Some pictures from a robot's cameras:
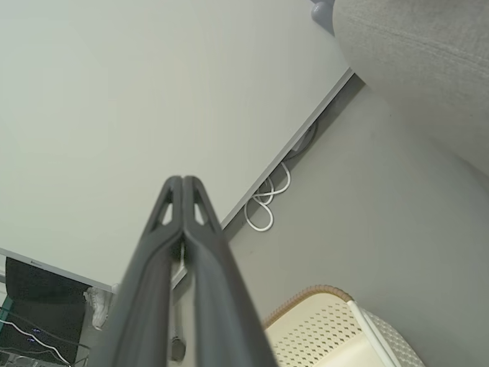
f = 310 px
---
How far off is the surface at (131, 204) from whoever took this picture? 79.4 cm
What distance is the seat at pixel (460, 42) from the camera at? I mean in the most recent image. 23.4 cm
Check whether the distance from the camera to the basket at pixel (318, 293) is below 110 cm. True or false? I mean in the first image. True
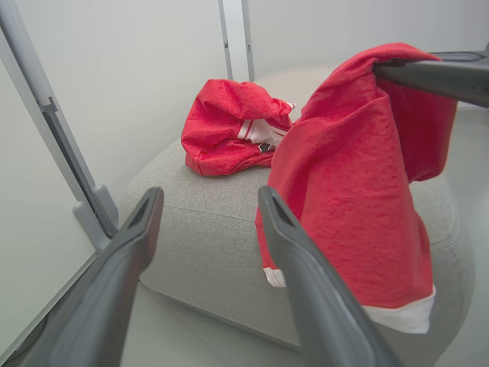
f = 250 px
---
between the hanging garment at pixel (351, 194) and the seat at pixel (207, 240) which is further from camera The seat
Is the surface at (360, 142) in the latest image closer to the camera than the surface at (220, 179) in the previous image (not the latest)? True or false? True
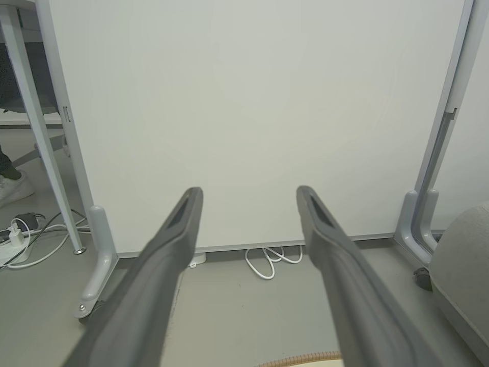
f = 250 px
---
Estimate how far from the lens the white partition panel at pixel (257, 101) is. 61.5 cm
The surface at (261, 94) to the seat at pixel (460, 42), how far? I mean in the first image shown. 51.5 cm
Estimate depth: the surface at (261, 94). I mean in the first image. 72.4 cm
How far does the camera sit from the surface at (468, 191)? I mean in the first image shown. 53.0 cm
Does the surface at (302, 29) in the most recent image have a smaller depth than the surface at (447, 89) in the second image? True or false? False
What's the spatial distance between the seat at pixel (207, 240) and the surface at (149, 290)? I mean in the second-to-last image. 39.8 cm
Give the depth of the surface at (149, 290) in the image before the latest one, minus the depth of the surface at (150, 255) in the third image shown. 57.2 cm
